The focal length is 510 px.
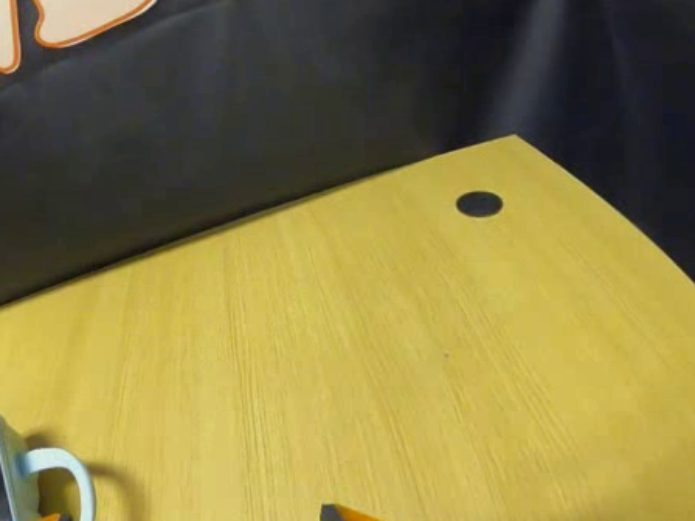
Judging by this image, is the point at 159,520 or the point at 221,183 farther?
the point at 221,183

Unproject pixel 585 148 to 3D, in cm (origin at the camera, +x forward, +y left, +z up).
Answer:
(80.4, -44.7, 23.3)

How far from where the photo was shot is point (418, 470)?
0.35 m

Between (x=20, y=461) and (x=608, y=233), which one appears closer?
(x=20, y=461)

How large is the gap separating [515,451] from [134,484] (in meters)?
0.33

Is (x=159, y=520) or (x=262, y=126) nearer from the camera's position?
(x=159, y=520)

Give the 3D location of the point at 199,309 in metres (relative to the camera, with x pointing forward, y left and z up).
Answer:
(0.567, 0.174, -0.065)

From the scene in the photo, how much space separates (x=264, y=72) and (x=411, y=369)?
428mm

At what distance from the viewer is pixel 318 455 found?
379mm

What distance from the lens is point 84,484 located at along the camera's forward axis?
0.32 metres

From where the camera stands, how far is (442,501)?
0.33 m

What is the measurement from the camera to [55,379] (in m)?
0.51

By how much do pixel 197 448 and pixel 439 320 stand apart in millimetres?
268

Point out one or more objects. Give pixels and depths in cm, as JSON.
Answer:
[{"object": "wooden table", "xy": [438, 391], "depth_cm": 41.3}]

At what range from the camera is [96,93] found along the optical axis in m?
0.52

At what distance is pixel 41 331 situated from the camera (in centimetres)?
59.4

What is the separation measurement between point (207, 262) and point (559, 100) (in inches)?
25.32

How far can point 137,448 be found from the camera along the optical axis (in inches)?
16.02
